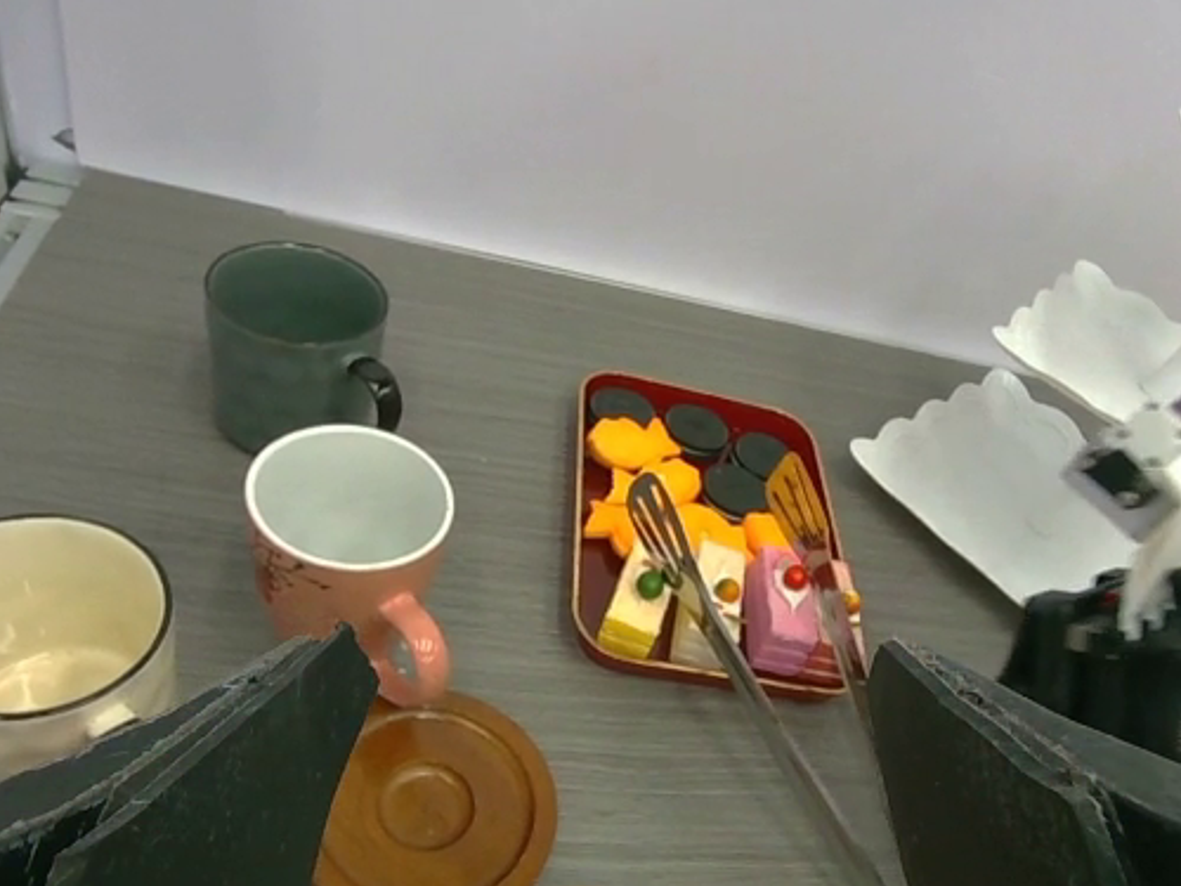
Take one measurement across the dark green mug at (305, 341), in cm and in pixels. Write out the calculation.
Actual span ≈ 8.4 cm
Endpoints: (212, 353), (381, 332)
Span in the image = sqrt((381 - 212)^2 + (353 - 332)^2) = 170 px
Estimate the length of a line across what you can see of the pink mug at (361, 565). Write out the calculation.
Actual span ≈ 6.9 cm
Endpoints: (256, 565), (435, 565)
Span in the image = 435 - 256 = 179 px
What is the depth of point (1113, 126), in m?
0.717
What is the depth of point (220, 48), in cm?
61.3
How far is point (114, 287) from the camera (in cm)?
56.2
